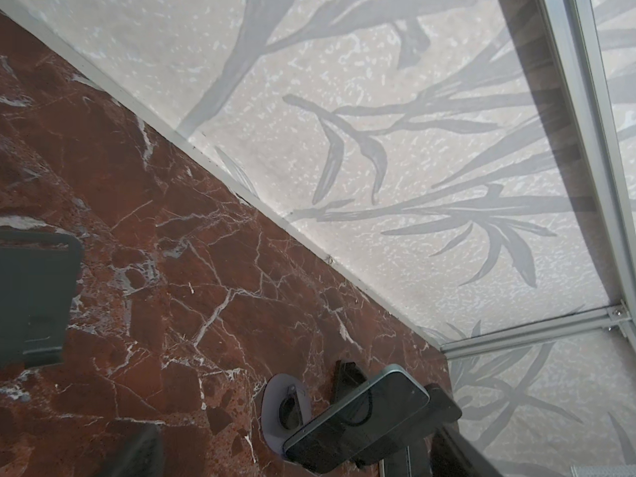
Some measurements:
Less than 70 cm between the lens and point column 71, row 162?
yes
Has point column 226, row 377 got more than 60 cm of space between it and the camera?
no
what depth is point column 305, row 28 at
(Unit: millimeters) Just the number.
358
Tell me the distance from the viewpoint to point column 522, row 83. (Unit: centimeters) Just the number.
40.0
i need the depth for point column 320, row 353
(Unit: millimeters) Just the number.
481
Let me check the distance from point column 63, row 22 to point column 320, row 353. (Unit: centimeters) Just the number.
48.0
